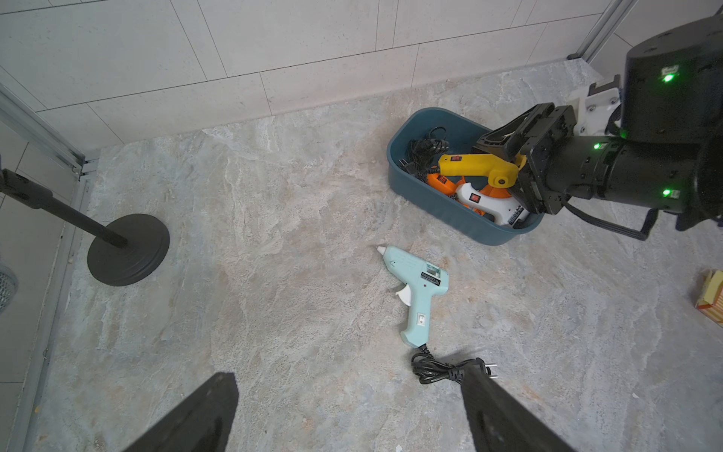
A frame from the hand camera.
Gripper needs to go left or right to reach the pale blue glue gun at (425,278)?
Right.
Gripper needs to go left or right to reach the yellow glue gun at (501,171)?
Right.
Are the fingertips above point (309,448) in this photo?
Yes.
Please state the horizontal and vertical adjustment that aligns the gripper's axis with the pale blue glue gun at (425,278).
10.3 cm right; 11.9 cm down.
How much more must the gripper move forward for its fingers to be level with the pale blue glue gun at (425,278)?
Roughly 22.6 cm.
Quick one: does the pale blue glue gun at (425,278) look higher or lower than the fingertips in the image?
Higher.
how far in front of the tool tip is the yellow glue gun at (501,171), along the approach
Roughly 28.4 cm.
